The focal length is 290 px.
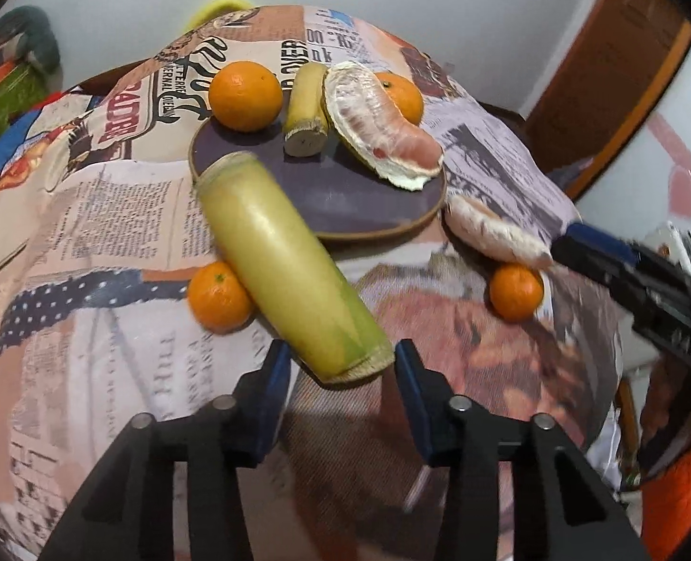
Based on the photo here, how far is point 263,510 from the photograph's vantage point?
0.089 meters

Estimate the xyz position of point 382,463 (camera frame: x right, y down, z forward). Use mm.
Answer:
(16, 81, 110)

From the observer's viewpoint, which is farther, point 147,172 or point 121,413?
point 147,172

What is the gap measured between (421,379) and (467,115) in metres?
0.369

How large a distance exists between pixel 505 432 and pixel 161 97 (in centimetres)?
38.3

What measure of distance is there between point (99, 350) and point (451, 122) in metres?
0.380

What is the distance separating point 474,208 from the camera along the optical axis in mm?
172

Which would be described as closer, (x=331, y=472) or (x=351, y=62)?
(x=331, y=472)

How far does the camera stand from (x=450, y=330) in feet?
0.504

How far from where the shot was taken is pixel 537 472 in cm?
4.8

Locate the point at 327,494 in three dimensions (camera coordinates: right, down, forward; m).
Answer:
(-0.007, 0.089, 0.098)

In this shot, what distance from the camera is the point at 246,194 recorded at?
113 mm

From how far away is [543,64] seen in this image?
4.246 ft

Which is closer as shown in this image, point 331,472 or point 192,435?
point 192,435

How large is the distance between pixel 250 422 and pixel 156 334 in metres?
0.083

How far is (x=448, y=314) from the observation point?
0.159m

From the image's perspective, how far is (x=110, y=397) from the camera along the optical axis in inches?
3.75
